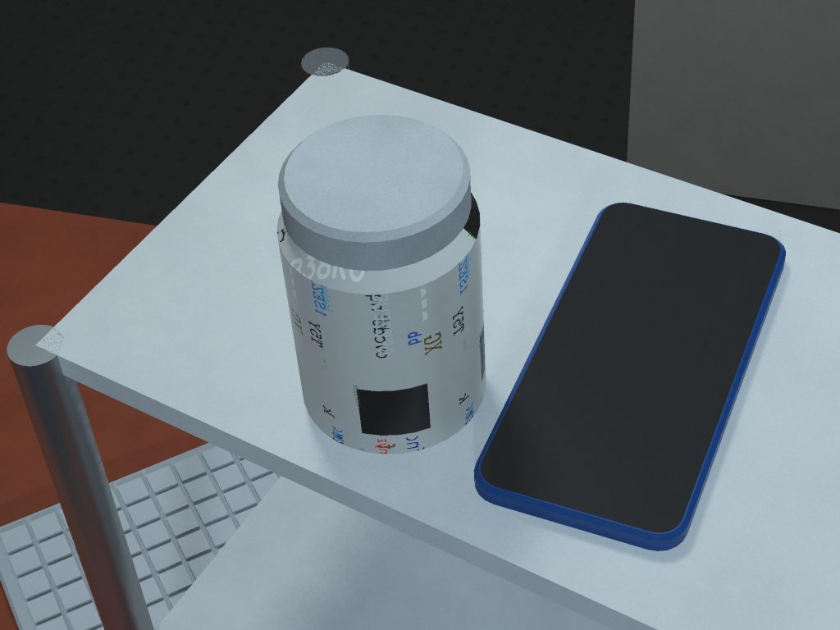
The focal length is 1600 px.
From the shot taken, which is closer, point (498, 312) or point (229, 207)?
point (498, 312)

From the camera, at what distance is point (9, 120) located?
103.06 inches

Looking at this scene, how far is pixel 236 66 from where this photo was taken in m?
2.686

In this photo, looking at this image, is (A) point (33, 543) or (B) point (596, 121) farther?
(B) point (596, 121)

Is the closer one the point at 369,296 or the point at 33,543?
the point at 369,296

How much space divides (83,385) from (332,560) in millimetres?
415

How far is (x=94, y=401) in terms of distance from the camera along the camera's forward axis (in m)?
1.077

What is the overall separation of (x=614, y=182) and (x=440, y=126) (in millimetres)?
75

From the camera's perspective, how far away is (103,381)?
54.6 centimetres

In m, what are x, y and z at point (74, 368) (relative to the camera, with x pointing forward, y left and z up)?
(0.552, 0.119, -0.019)

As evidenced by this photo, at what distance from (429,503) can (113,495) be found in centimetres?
53.9

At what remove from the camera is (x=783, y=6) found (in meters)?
2.137

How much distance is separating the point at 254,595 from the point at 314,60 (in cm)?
23.8

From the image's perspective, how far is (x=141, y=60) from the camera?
8.902 feet

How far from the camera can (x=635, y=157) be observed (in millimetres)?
2389

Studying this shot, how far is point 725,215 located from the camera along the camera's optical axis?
0.583 m

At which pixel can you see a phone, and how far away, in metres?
[633,376], 0.520 metres

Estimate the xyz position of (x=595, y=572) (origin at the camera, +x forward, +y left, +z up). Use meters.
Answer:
(0.477, -0.053, -0.077)
